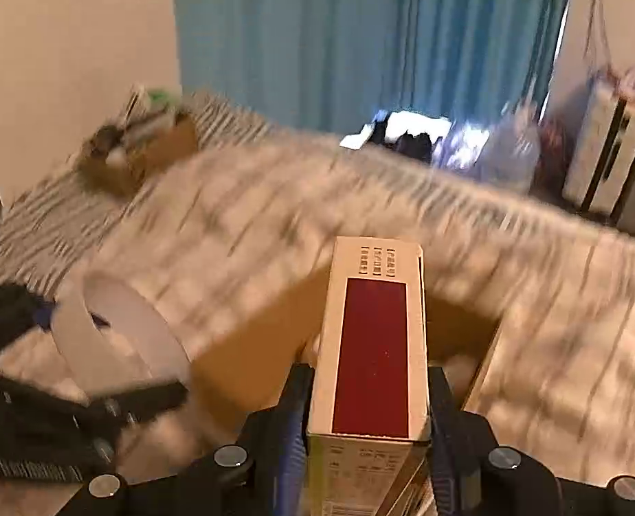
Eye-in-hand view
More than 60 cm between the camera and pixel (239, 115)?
Yes
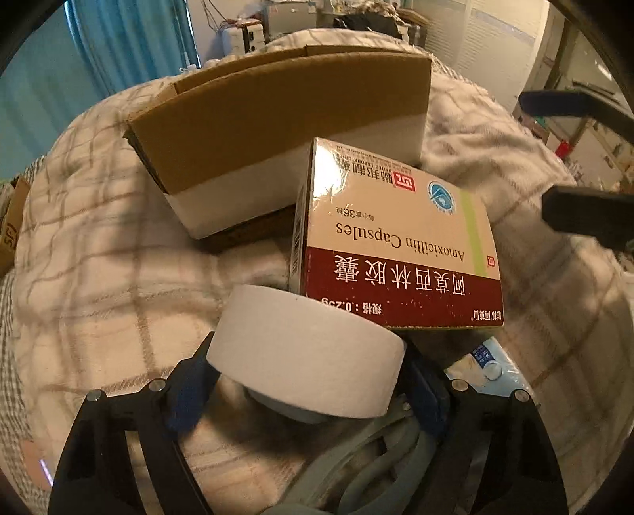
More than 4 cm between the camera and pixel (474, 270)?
Yes
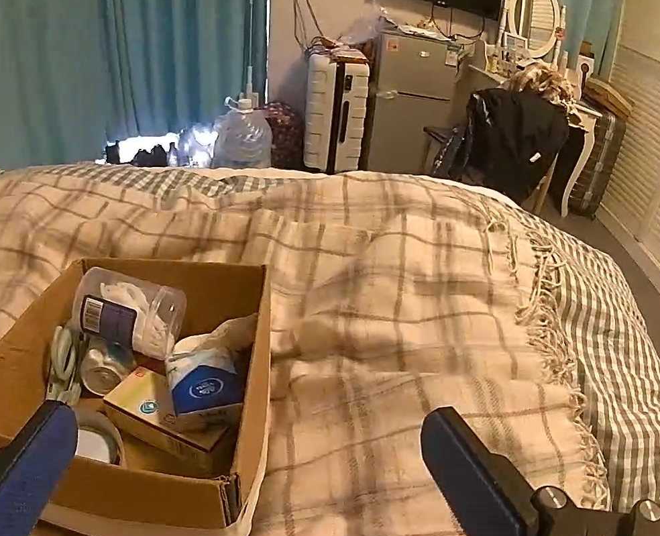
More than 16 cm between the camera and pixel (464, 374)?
Yes
